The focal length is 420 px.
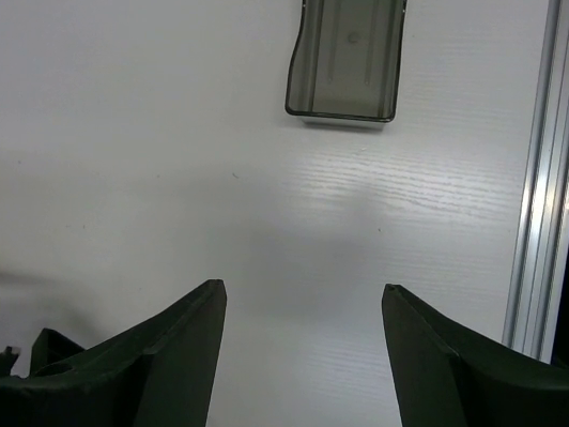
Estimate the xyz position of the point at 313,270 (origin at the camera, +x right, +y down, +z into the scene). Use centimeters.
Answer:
(2.7, 5.1, 37.8)

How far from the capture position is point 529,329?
1.148 feet

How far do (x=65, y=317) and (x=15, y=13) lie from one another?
297 millimetres

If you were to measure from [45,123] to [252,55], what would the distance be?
0.703 feet

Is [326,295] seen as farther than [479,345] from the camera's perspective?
Yes

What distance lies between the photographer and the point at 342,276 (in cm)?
37.4

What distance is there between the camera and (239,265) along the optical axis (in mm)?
391

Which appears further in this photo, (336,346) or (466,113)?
(336,346)

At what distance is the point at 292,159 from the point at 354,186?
0.06m

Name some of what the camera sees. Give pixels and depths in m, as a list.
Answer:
- translucent grey box (349,46): 0.364 m

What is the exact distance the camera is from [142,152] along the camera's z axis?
404 mm

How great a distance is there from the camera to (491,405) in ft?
0.19

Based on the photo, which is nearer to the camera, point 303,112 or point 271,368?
point 303,112

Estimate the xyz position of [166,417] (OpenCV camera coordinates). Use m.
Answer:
(-0.025, 0.043, 0.087)

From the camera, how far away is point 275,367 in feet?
1.27

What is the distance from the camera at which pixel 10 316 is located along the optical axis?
438 mm

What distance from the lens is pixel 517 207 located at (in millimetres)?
344

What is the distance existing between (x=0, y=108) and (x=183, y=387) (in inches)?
17.37
